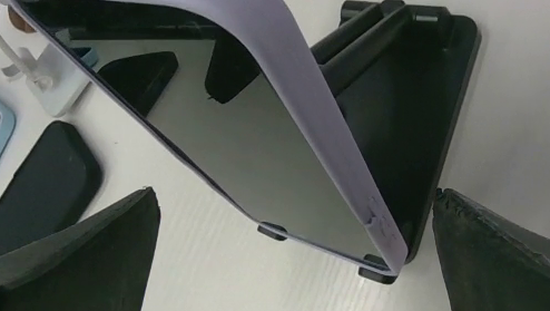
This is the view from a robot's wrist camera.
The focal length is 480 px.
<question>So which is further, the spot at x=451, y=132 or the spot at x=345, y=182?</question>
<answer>spot at x=451, y=132</answer>
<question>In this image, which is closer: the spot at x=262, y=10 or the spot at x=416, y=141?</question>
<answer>spot at x=262, y=10</answer>
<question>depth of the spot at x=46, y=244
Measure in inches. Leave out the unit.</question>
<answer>4.0</answer>
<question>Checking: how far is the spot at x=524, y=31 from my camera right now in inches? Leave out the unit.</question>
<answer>7.9</answer>
